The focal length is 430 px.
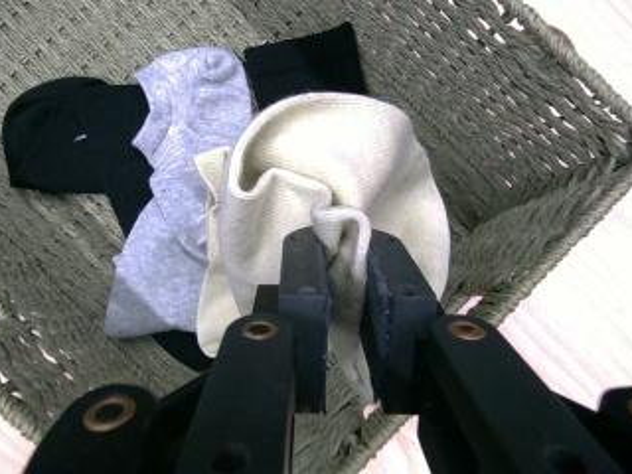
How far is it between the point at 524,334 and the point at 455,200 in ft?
0.336

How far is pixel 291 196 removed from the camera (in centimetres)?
11.7

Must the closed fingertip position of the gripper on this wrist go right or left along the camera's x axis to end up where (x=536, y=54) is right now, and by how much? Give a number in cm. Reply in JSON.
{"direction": "right", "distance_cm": 9.2}

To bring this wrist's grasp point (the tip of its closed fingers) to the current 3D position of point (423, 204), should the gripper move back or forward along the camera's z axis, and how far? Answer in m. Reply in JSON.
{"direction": "forward", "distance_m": 0.035}

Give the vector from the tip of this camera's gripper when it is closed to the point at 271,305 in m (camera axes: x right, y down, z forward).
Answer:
(-0.014, 0.007, -0.027)

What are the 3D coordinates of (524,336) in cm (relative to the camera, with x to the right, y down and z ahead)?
(14.0, 6.7, 29.4)

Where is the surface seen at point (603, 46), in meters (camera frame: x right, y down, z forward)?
(0.205, -0.136, 0.311)

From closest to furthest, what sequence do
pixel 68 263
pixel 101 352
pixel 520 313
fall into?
pixel 101 352 → pixel 68 263 → pixel 520 313

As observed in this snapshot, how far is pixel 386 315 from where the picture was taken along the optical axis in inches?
3.10

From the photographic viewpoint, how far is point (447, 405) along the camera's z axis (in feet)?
0.216

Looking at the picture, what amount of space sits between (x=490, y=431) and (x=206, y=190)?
22.6 cm

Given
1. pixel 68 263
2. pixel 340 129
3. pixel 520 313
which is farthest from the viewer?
pixel 520 313

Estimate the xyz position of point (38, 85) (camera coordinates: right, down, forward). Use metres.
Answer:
(-0.174, -0.095, 0.262)

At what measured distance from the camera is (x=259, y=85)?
0.915ft

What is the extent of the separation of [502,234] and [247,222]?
0.535 ft

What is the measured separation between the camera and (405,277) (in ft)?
0.276

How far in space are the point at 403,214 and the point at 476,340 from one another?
8.0 cm

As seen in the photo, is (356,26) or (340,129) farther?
(356,26)

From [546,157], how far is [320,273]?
7.71 inches

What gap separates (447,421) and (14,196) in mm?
299

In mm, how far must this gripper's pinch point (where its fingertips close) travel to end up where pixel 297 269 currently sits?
27

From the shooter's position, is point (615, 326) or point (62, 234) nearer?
point (62, 234)

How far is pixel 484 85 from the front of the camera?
22.7cm

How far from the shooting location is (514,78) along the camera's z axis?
20.7 cm

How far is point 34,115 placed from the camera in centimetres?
26.0

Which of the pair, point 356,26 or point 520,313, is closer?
point 356,26

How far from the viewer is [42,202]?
269 millimetres
